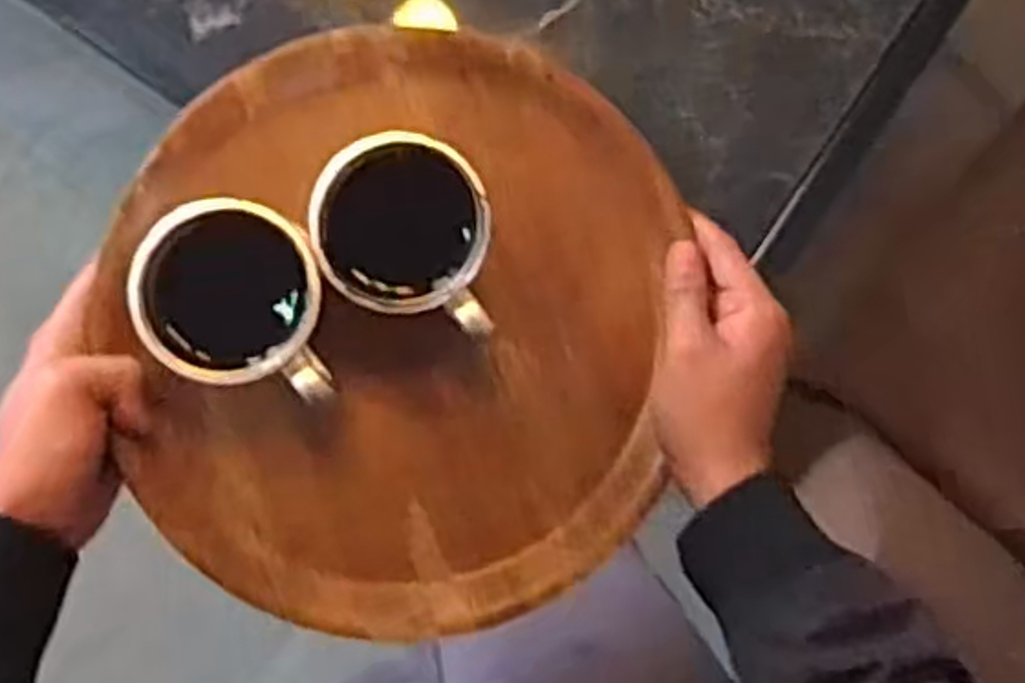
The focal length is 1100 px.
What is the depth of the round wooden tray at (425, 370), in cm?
54.1
